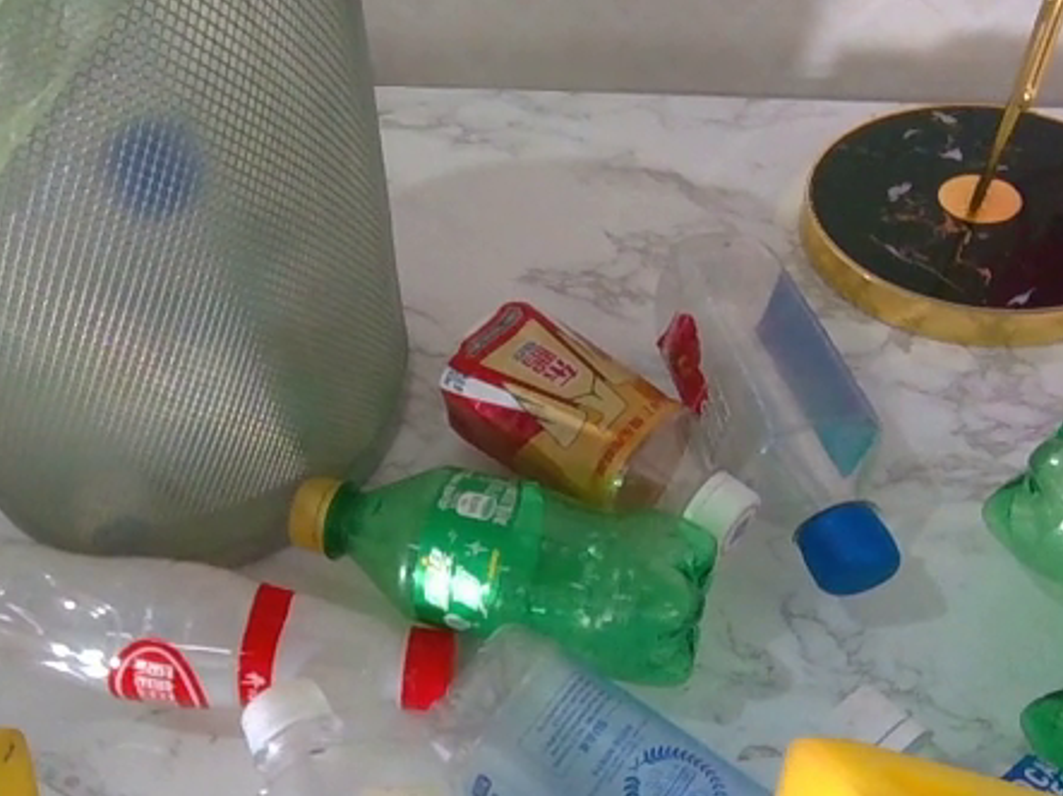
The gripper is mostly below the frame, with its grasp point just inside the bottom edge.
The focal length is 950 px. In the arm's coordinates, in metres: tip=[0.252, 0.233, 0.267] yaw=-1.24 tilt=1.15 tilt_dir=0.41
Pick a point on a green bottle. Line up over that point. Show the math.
Green bottle: pixel (519, 557)
Going straight down, the gripper lands: below the image
Error right in the image ≈ 0.005 m
Error up in the image ≈ 0.146 m
Image right, in the arm's axes = (cos(yaw), sin(yaw)) = (cos(-1.24), sin(-1.24)) = (0.325, -0.946)
Image up, in the arm's axes = (-sin(yaw), cos(yaw)) = (0.946, 0.325)
Move = error right · image right + error up · image up = 0.005 · (0.325, -0.946) + 0.146 · (0.946, 0.325) = (0.140, 0.043) m
New position = tip + move = (0.252, 0.233) + (0.140, 0.043) = (0.392, 0.276) m
Length of the move = √(0.140² + 0.043²) = 0.146 m
Lined up before moving (within 0.02 m)? 0.146 ≥ 0.02, so no
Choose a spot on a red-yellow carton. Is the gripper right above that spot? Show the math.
Red-yellow carton: pixel (557, 401)
Going straight down, the gripper lands: below the image
Error right in the image ≈ 0.025 m
Error up in the image ≈ 0.215 m
Image right, in the arm's axes = (cos(yaw), sin(yaw)) = (cos(-1.24), sin(-1.24)) = (0.325, -0.946)
Image up, in the arm's axes = (-sin(yaw), cos(yaw)) = (0.946, 0.325)
Move = error right · image right + error up · image up = 0.025 · (0.325, -0.946) + 0.215 · (0.946, 0.325) = (0.212, 0.046) m
New position = tip + move = (0.252, 0.233) + (0.212, 0.046) = (0.464, 0.279) m
Length of the move = √(0.212² + 0.046²) = 0.217 m
Lined up (within 0.02 m)? 0.217 ≥ 0.02, so no
